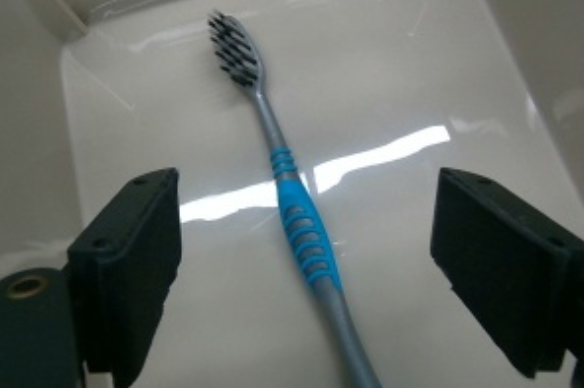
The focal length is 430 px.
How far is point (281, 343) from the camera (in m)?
0.14
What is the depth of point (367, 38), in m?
0.17
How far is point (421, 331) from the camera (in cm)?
14.1
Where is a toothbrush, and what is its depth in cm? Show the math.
Location: (241, 62)
Edges: (280, 215), (313, 202)
Apparent size = sqrt((313 - 280)^2 + (215 - 202)^2) = 35 px
Real size ≈ 1.2 cm
Distance from the camera = focal length * real size / apparent size = 430 * 1.2 / 35 = 14.7 cm
